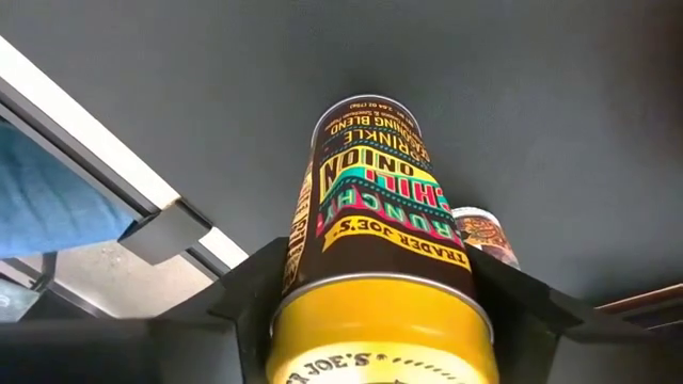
1. Looking at this image, would you say the small jar @ (482, 237) sits to the right of the gripper? Yes or no?
Yes.
2. In the picture, is the small jar @ (482, 237) further left or further right than the yellow-lidded jar @ (379, 271)?
Right.
3. In comparison to the small jar @ (482, 237), how is the yellow-lidded jar @ (379, 271) placed relative to the camera: farther or closer?
Closer.
